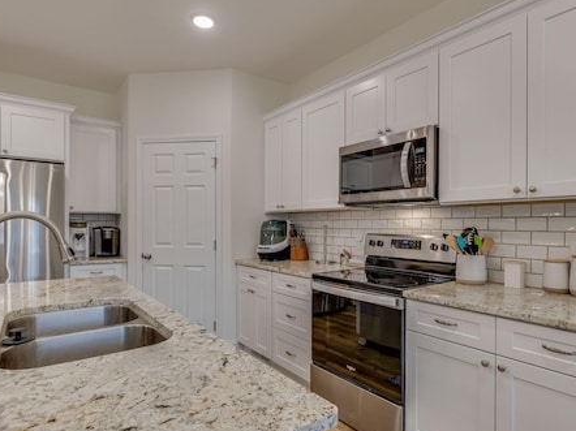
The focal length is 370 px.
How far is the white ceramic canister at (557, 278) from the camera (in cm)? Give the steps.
Opposite edges: (556, 258), (556, 293)
Physical size ≈ 16.5 cm
Apparent size = 293 - 258 = 35 px
Depth = focal length · physical size / apparent size = 370 · 16.5 / 35 = 174.4 cm
